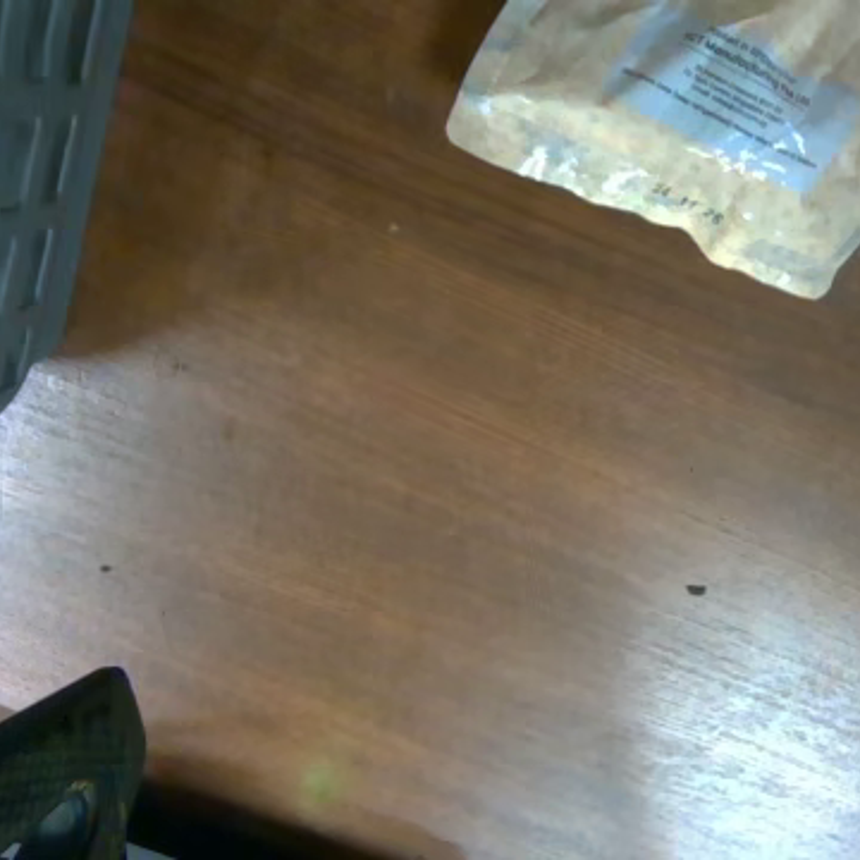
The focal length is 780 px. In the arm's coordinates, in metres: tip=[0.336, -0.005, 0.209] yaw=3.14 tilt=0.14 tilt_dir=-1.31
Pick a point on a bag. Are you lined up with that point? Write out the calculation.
Bag: at (703, 111)
Spot straight below the gripper: (548, 339)
Offset right in the picture ≈ 0.047 m
Offset up in the picture ≈ 0.080 m
Picture right, in the arm's axes = (cos(yaw), sin(yaw)) = (cos(3.14), sin(3.14)) = (-1.000, 0.002)
Picture up, in the arm's axes = (-sin(yaw), cos(yaw)) = (-0.002, -1.000)
Move = offset right × picture right + offset up × picture up = 0.047 × (-1.000, 0.002) + 0.080 × (-0.002, -1.000) = (-0.047, -0.080) m
Goal = tip + move = (0.336, -0.005) + (-0.047, -0.080) = (0.289, -0.085) m
Distance to move = √((-0.047)² + (-0.080)²) = 0.093 m
Lined up (within 0.02 m)? 0.093 ≥ 0.02, so no
